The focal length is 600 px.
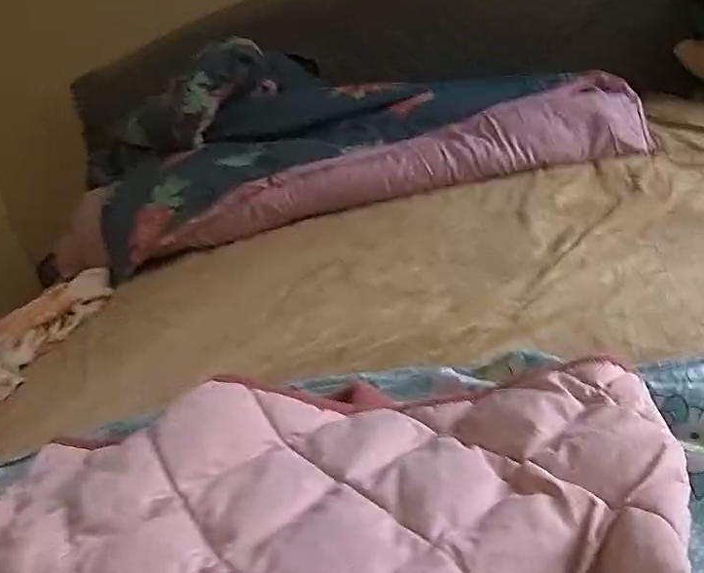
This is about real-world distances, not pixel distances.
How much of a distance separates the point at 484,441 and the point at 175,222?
1.102 metres

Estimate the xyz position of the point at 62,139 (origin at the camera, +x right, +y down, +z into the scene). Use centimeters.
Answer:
(-130.5, -70.1, 240.2)

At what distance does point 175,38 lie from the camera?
202.0 cm

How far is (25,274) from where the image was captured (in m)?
2.707

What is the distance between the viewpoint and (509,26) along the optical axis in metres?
1.662

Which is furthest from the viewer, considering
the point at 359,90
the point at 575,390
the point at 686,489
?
the point at 359,90

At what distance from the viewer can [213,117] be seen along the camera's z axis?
1458 millimetres

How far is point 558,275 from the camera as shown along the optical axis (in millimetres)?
648

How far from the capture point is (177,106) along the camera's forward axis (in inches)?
55.50

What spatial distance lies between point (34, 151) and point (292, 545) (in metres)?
2.766

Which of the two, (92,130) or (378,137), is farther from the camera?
(92,130)

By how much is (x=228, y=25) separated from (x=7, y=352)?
132.4 cm

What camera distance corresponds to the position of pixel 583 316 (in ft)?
1.804

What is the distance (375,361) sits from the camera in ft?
1.942

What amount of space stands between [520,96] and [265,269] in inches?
23.50

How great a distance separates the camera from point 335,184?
1164 millimetres

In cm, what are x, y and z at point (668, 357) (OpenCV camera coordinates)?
(26.4, 5.2, 45.0)

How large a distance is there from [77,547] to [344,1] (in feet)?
6.056

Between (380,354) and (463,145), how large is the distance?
63.5 centimetres

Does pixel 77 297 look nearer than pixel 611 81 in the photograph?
No

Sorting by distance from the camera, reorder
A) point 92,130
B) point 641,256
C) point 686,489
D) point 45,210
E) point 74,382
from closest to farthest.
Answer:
point 686,489 < point 641,256 < point 74,382 < point 92,130 < point 45,210

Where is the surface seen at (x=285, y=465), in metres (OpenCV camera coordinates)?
(-0.038, 0.094, 0.312)

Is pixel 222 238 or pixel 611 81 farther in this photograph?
pixel 222 238
